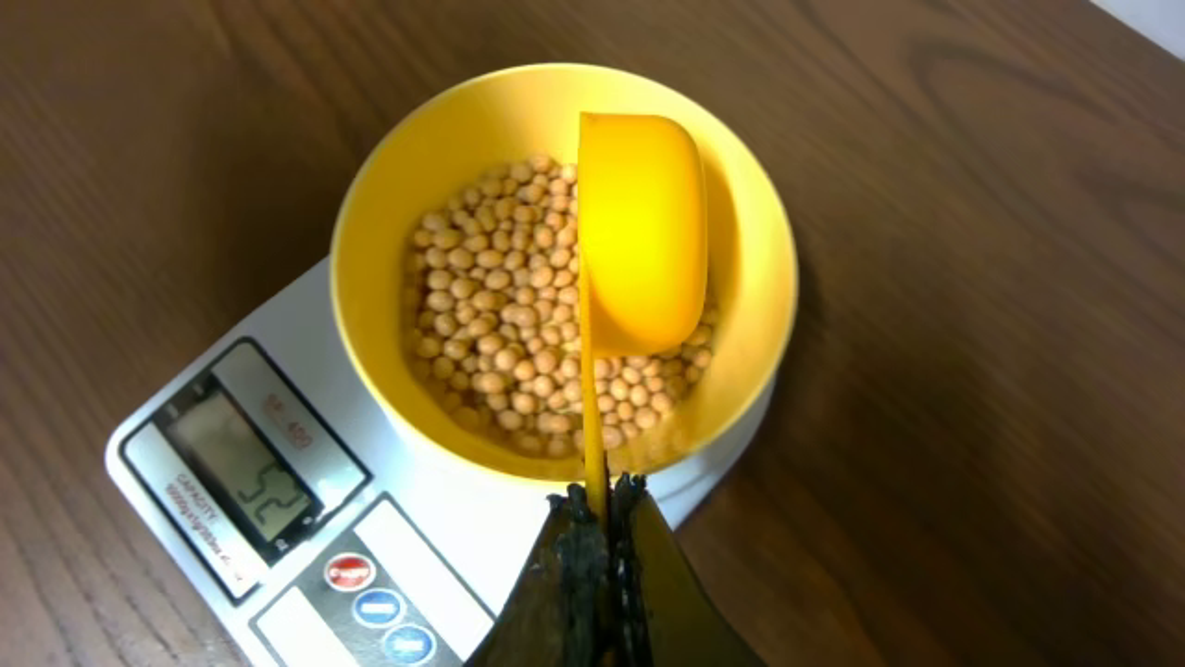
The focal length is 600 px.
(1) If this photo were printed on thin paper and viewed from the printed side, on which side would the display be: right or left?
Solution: Left
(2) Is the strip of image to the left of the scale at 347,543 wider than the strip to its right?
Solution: No
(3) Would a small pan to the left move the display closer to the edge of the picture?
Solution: No
